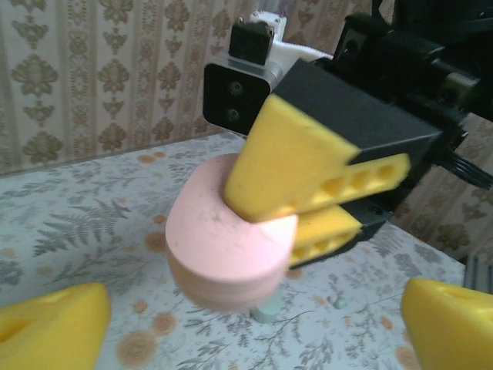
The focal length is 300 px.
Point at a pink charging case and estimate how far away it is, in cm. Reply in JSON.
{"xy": [223, 247], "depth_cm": 9.0}
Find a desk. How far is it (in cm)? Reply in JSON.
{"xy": [85, 223], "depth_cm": 46.7}
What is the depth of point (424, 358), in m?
0.079
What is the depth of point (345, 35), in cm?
13.1
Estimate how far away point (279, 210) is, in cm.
9.2
